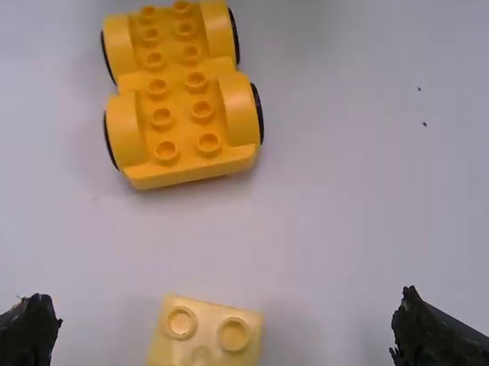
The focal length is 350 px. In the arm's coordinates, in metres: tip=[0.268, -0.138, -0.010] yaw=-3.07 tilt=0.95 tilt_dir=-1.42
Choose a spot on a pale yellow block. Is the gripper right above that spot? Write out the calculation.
Pale yellow block: at (201, 354)
Spot straight below the gripper: (228, 321)
Gap right in the image: about -0.008 m
Gap up in the image: about -0.009 m
Image right, in the arm's axes = (cos(yaw), sin(yaw)) = (cos(-3.07), sin(-3.07)) = (-0.997, -0.072)
Image up, in the arm's axes = (-sin(yaw), cos(yaw)) = (0.072, -0.997)
Move = gap right * image right + gap up * image up = -0.008 * (-0.997, -0.072) + (-0.009) * (0.072, -0.997) = (0.007, 0.010) m
New position = tip + move = (0.268, -0.138) + (0.007, 0.010) = (0.275, -0.128) m
Distance to move = sqrt(0.007^2 + 0.010^2) = 0.012 m
Lined up (within 0.02 m)? 0.012 < 0.02, so yes
